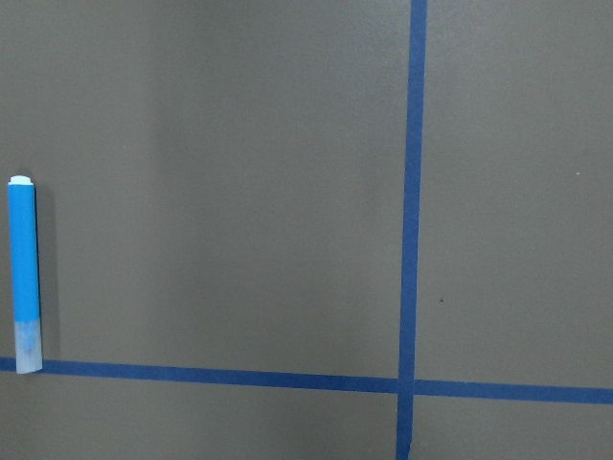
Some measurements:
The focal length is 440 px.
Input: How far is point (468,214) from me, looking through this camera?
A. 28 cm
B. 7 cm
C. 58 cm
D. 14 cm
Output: A.
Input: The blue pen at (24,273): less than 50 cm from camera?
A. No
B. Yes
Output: B.
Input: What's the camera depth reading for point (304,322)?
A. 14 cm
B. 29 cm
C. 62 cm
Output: B.
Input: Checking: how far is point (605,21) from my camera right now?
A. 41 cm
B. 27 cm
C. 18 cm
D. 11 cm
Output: B.
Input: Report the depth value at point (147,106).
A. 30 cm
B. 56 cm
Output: A.
